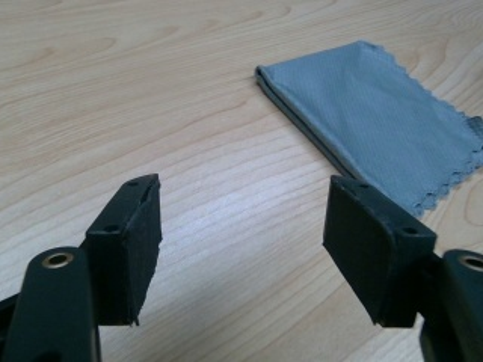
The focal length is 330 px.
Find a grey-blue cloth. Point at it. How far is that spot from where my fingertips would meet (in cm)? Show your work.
Where the fingertips would meet: pixel (239, 203), depth: about 11.4 cm
Grey-blue cloth: pixel (391, 134), depth: about 20.7 cm
Forward = object depth - fingertip depth = 20.7 - 11.4 = 9.3 cm
Right of the fingertips: about 10.5 cm
Down from the fingertips: about -3.7 cm
Distance = sqrt(forward^2 + right^2 + down^2) = sqrt(9.3^2 + 10.5^2 + (-3.7)^2) = 14.5 cm
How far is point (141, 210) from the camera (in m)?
0.079
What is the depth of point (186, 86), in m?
0.210
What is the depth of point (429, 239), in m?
0.067
